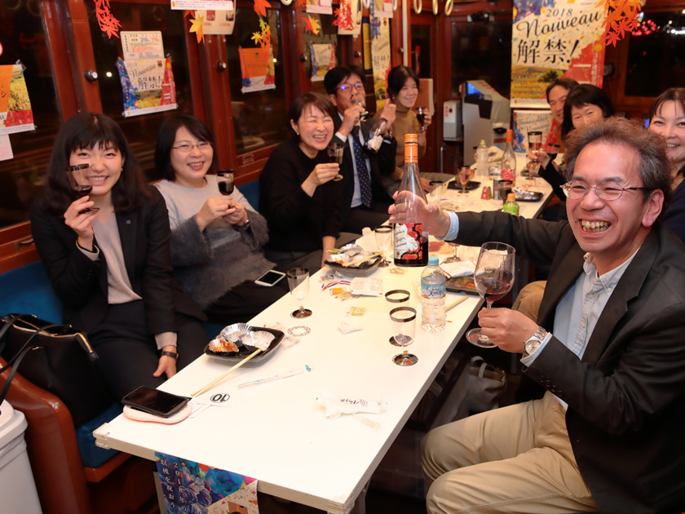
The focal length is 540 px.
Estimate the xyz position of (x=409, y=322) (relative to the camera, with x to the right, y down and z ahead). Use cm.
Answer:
(22, 21, 173)

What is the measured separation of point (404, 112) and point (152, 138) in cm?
230

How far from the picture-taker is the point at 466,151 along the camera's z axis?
6.55m

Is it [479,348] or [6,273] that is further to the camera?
[479,348]

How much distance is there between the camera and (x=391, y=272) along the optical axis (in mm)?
2354

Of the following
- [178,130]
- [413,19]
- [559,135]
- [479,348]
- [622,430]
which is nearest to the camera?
[622,430]

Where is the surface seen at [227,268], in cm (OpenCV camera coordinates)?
(-60, 6, 277)

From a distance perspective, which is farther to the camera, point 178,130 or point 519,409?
point 178,130

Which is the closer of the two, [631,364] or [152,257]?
[631,364]

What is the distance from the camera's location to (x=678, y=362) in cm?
125

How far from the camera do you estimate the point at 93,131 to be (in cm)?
220

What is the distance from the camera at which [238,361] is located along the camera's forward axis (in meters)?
1.67

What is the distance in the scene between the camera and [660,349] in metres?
1.26

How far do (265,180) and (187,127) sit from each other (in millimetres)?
656

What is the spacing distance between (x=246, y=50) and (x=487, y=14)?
362 centimetres

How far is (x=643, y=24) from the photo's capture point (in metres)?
4.91

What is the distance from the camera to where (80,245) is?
2.12m

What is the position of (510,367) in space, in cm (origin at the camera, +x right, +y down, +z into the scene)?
(96, 63, 305)

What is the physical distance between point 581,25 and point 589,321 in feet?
14.5

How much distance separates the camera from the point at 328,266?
7.82ft

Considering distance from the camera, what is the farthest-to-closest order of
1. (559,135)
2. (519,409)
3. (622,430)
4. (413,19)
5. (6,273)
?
(413,19), (559,135), (6,273), (519,409), (622,430)

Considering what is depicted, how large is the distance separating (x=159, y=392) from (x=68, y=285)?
0.86 meters

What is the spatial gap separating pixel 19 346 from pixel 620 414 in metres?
1.94
